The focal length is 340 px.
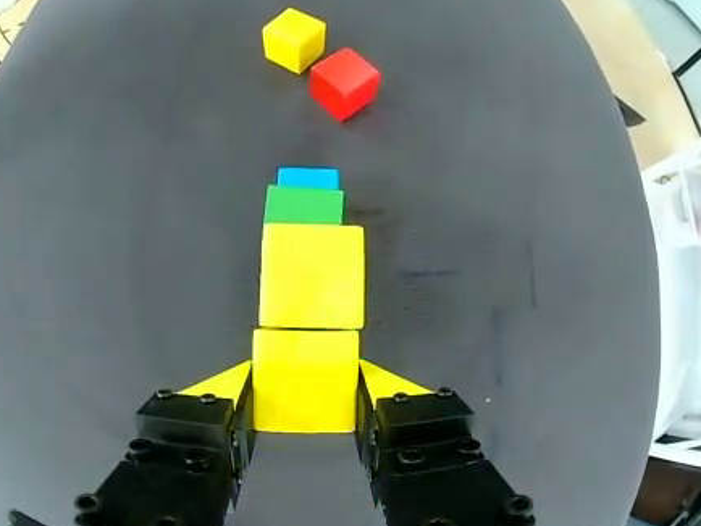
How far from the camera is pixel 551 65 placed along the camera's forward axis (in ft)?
0.794

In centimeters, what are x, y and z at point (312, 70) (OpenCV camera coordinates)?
(-2.0, -11.2, 17.6)

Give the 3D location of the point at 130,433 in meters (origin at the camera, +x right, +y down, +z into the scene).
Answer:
(-0.127, 0.105, 0.153)

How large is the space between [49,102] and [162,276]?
199 mm

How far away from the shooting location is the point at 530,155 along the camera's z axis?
217 mm

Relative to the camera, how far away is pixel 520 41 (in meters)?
0.242

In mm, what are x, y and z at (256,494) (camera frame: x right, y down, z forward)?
(-50, 135, 158)

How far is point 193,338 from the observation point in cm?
16.9

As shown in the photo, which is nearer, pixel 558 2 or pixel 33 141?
pixel 33 141

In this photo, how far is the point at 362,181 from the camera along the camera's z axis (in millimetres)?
196

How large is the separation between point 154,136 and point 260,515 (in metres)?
0.247

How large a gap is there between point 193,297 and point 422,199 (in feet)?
0.470

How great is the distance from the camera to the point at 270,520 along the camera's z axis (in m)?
0.156

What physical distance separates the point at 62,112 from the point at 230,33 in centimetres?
15.0

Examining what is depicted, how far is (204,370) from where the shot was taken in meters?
0.167

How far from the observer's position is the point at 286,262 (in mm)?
91

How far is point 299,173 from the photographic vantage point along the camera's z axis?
15.9cm

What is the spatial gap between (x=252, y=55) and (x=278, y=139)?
7.6 cm

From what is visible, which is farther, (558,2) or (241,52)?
(558,2)

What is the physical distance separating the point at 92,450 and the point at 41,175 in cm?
19.9

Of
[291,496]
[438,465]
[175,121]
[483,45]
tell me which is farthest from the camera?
[483,45]

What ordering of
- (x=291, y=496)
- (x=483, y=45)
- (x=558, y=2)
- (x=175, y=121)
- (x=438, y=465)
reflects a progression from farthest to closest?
(x=558, y=2), (x=483, y=45), (x=175, y=121), (x=291, y=496), (x=438, y=465)

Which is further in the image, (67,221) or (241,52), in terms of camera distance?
(241,52)
